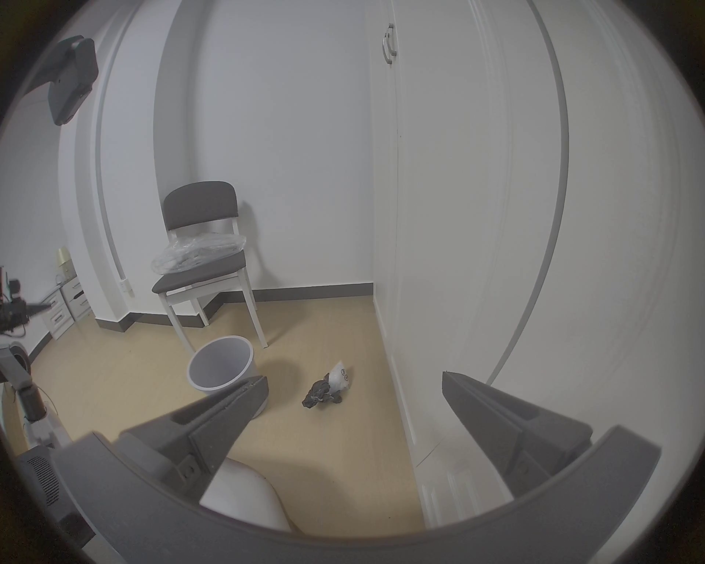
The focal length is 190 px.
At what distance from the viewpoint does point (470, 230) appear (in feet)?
0.64

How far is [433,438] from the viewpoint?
27.6 cm

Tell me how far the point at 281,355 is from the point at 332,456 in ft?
1.63

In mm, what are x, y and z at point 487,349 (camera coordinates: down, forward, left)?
(70, 170, -143)

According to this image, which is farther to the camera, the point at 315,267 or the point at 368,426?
the point at 315,267

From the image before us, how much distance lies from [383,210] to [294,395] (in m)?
0.75

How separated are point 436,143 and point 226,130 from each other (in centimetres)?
116.8

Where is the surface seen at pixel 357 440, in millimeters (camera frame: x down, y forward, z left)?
(496, 500, -16)

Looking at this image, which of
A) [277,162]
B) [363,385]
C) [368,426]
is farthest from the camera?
[277,162]

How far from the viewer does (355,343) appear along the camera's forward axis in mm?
896

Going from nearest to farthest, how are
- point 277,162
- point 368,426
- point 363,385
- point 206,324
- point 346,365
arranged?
point 368,426 < point 363,385 < point 346,365 < point 277,162 < point 206,324

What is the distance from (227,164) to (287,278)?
0.78 m

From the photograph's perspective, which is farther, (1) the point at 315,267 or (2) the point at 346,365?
(1) the point at 315,267

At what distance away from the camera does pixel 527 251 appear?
118 millimetres

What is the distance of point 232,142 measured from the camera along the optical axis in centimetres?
78.9

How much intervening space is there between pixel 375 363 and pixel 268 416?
0.47m

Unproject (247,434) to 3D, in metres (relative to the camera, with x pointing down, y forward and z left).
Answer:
(0.513, 0.487, 0.359)

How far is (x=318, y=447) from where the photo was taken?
18.78 inches

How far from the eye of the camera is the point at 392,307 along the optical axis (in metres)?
0.59

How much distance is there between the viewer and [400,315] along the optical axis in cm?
51.1

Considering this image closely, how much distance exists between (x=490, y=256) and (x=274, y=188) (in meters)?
1.08

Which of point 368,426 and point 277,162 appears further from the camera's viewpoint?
point 277,162

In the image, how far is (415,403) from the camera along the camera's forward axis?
1.273ft
